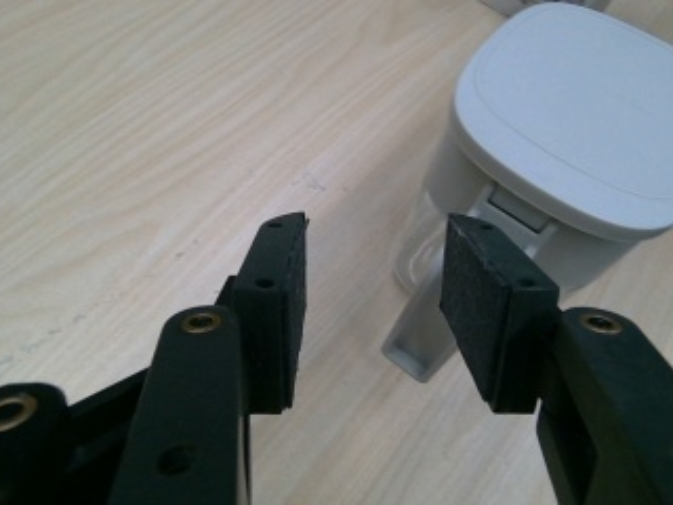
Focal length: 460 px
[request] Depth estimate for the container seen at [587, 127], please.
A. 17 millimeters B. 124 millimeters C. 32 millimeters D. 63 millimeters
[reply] B
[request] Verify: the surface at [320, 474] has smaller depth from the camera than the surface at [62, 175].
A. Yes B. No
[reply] A
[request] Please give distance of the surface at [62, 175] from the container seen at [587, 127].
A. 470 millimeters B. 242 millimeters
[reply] B
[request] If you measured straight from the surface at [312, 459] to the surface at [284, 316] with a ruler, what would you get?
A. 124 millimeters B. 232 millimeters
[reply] A
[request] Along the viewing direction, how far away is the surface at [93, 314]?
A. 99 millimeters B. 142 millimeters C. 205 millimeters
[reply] C
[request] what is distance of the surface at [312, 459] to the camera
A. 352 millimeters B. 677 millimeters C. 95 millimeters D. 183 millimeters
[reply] D
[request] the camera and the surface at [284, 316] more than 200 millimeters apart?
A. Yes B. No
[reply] B
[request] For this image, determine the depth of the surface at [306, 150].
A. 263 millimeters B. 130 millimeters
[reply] A
